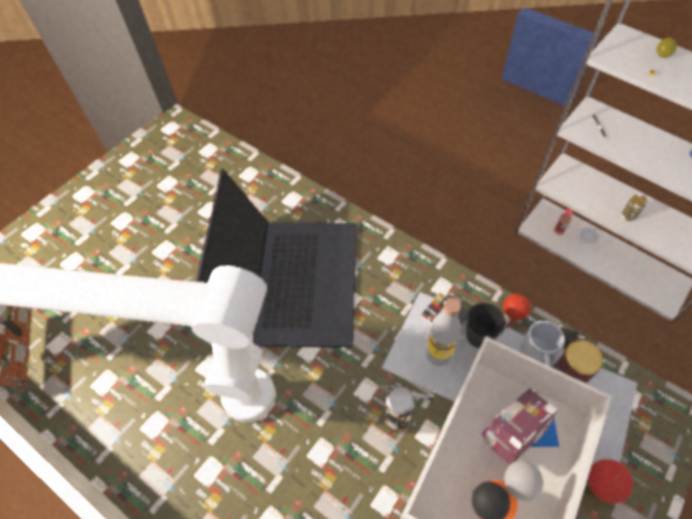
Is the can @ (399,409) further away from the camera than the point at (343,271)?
no

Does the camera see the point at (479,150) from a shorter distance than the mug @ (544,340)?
no

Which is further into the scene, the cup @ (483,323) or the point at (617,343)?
The point at (617,343) is further away.

